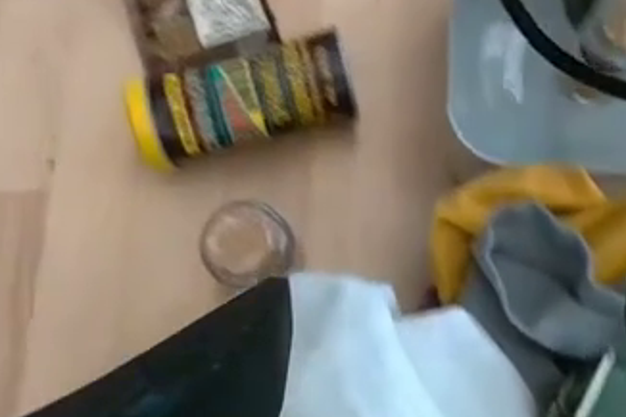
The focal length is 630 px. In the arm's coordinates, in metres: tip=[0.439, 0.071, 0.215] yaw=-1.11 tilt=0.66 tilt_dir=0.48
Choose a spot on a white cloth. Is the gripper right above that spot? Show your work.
White cloth: at (396, 406)
Spot straight below the gripper: (428, 350)
Error right in the image ≈ -0.010 m
Error up in the image ≈ -0.018 m
Image right, in the arm's axes = (cos(yaw), sin(yaw)) = (cos(-1.11), sin(-1.11)) = (0.445, -0.896)
Image up, in the arm's axes = (-sin(yaw), cos(yaw)) = (0.896, 0.445)
Move = error right × image right + error up × image up = -0.010 × (0.445, -0.896) + (-0.018) × (0.896, 0.445) = (-0.021, 0.001) m
Goal = tip + move = (0.439, 0.071) + (-0.021, 0.001) = (0.418, 0.072) m
Length of the move = √((-0.021)² + 0.001²) = 0.021 m
Lined up (within 0.02 m)? 0.021 ≥ 0.02, so no
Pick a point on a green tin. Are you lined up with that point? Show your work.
Green tin: at (607, 416)
Spot straight below the gripper: (428, 350)
Error right in the image ≈ 0.051 m
Error up in the image ≈ -0.021 m
Image right, in the arm's axes = (cos(yaw), sin(yaw)) = (cos(-1.11), sin(-1.11)) = (0.445, -0.896)
Image up, in the arm's axes = (-sin(yaw), cos(yaw)) = (0.896, 0.445)
Move = error right × image right + error up × image up = 0.051 × (0.445, -0.896) + (-0.021) × (0.896, 0.445) = (0.004, -0.055) m
Goal = tip + move = (0.439, 0.071) + (0.004, -0.055) = (0.443, 0.016) m
Length of the move = √(0.004² + (-0.055)²) = 0.055 m
Lined up (within 0.02 m)? 0.055 ≥ 0.02, so no
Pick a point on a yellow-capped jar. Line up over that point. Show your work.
Yellow-capped jar: at (242, 100)
Spot straight below the gripper: (428, 350)
Error right in the image ≈ -0.085 m
Error up in the image ≈ 0.121 m
Image right, in the arm's axes = (cos(yaw), sin(yaw)) = (cos(-1.11), sin(-1.11)) = (0.445, -0.896)
Image up, in the arm's axes = (-sin(yaw), cos(yaw)) = (0.896, 0.445)
Move = error right × image right + error up × image up = -0.085 × (0.445, -0.896) + 0.121 × (0.896, 0.445) = (0.071, 0.130) m
Goal = tip + move = (0.439, 0.071) + (0.071, 0.130) = (0.510, 0.201) m
Length of the move = √(0.071² + 0.130²) = 0.148 m
Lined up already (within 0.02 m)? 0.148 ≥ 0.02, so no
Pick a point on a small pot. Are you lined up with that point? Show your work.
Small pot: at (246, 239)
Spot straight below the gripper: (428, 350)
Error right in the image ≈ -0.077 m
Error up in the image ≈ 0.050 m
Image right, in the arm's axes = (cos(yaw), sin(yaw)) = (cos(-1.11), sin(-1.11)) = (0.445, -0.896)
Image up, in the arm's axes = (-sin(yaw), cos(yaw)) = (0.896, 0.445)
Move = error right × image right + error up × image up = -0.077 × (0.445, -0.896) + 0.050 × (0.896, 0.445) = (0.011, 0.091) m
Goal = tip + move = (0.439, 0.071) + (0.011, 0.091) = (0.450, 0.162) m
Length of the move = √(0.011² + 0.091²) = 0.092 m
Lined up (within 0.02 m)? 0.092 ≥ 0.02, so no
